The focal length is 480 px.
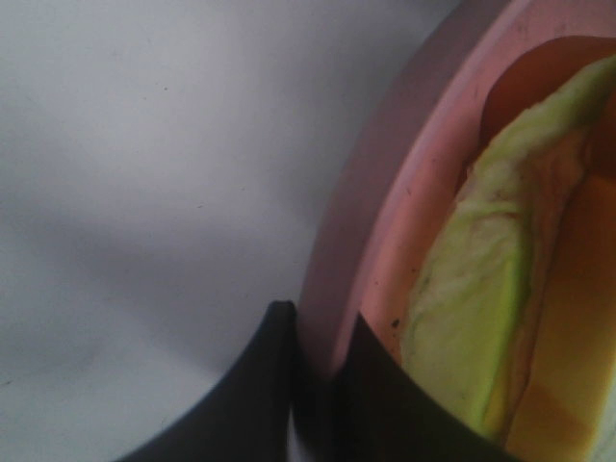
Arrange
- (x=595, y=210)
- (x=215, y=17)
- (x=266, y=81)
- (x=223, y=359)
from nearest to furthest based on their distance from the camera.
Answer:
(x=595, y=210)
(x=215, y=17)
(x=266, y=81)
(x=223, y=359)

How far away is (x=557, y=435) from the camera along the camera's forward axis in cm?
11.9

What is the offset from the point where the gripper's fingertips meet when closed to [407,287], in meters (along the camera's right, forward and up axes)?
(0.025, 0.004, 0.012)

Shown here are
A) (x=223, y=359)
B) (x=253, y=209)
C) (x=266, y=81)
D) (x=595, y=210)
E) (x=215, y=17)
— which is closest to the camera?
(x=595, y=210)

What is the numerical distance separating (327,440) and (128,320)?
6.89 inches

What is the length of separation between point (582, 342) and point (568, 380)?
11mm

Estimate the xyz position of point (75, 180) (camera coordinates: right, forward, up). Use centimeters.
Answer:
(-9.8, 20.4, 1.4)

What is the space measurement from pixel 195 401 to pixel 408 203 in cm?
21.6

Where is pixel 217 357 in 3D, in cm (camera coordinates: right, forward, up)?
(-5.2, 27.6, -8.2)

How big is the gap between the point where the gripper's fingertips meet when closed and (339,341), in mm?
27

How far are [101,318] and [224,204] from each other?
0.080 metres

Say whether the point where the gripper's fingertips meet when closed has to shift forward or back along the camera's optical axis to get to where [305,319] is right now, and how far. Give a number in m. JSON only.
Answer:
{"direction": "back", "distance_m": 0.022}

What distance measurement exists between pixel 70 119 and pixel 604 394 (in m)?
0.200

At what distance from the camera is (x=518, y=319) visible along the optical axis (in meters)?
0.125

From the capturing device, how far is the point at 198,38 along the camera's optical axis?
0.206 meters

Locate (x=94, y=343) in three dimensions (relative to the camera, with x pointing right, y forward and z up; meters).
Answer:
(-0.104, 0.237, -0.063)

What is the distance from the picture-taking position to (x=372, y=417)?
0.070m

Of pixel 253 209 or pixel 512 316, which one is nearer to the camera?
pixel 512 316

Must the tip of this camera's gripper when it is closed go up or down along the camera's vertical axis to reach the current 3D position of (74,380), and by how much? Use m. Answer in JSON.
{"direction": "down", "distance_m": 0.051}

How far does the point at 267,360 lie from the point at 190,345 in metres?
0.191

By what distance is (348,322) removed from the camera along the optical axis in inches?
3.63

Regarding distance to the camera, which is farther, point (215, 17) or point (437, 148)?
point (215, 17)

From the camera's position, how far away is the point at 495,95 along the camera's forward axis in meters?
0.119

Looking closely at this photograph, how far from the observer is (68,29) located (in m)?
0.183

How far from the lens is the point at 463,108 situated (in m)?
0.117

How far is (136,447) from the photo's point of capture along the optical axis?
0.274m

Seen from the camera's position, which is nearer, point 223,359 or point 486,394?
point 486,394
